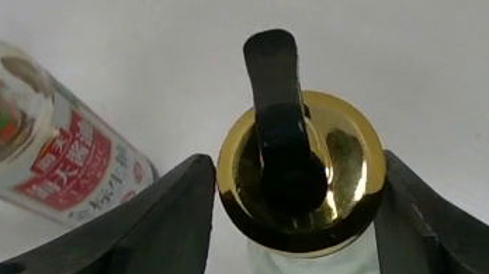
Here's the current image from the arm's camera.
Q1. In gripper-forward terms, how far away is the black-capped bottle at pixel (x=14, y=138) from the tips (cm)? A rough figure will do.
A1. 5 cm

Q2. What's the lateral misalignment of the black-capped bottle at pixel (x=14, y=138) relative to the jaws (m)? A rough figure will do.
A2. left 0.12 m

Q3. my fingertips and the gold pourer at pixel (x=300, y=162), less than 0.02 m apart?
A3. no

